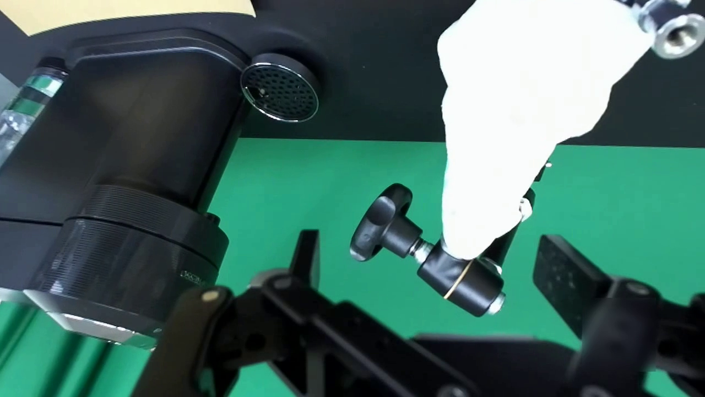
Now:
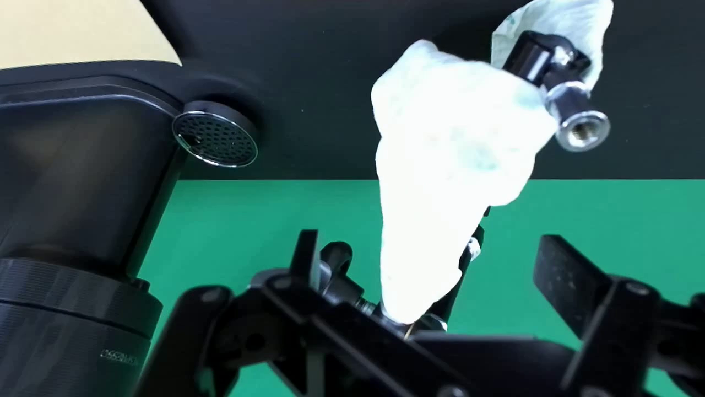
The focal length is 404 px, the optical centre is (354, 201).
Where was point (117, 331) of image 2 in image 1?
[192, 256]
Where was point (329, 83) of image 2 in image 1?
[393, 38]
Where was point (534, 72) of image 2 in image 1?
out of view
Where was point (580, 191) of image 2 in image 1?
[638, 161]
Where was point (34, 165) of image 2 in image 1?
[117, 108]
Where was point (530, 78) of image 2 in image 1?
[622, 0]
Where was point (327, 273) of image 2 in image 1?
[391, 209]
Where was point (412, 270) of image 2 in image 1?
[477, 205]
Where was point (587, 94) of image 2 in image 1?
[683, 5]
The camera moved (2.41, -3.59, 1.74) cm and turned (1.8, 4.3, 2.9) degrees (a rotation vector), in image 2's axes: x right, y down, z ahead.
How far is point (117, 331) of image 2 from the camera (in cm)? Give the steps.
Same point in image 1: (192, 256)
Lens distortion: small
Without the rotation = (192, 256) rotated by (-1.8, -4.3, -2.9) degrees = (158, 280)
Disparity in y = 280 - 331 = -51 px
Pixels from centre = 280 - 201 = 79 px
Depth = (focal length · move down - pixels from centre · move ahead) / disparity = (404 · (-3.59) - 79 · 1.74) / (-51) = (-1450.36 - 137.46) / (-51) = -1587.82 / (-51) = 31.1 cm
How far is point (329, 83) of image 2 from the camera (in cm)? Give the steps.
Same point in image 1: (393, 38)
Lens distortion: small
Without the rotation = (393, 38) rotated by (-1.8, -4.3, -2.9) degrees = (354, 52)
Disparity in y = 52 - 83 = -31 px
Pixels from centre = 52 - 201 = -149 px
Depth = (focal length · move down - pixels from centre · move ahead) / disparity = (404 · (-3.59) - (-149) · 1.74) / (-31) = (-1450.36 - (-259.26)) / (-31) = -1191.1 / (-31) = 38.4 cm
